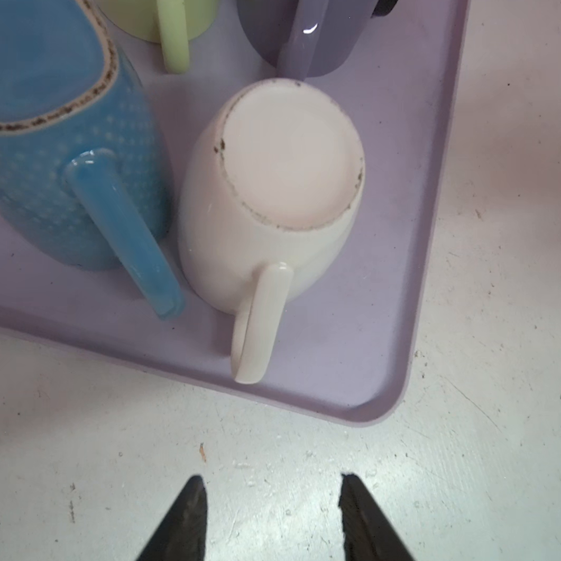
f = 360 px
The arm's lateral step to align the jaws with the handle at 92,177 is 6 cm to the left.
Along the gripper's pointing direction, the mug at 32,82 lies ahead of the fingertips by 6 cm.
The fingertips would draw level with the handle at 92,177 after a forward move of 6 cm.
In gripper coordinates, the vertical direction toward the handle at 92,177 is up.
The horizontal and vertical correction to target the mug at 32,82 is 7 cm to the left and 9 cm up.
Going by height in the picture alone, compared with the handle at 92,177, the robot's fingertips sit lower.
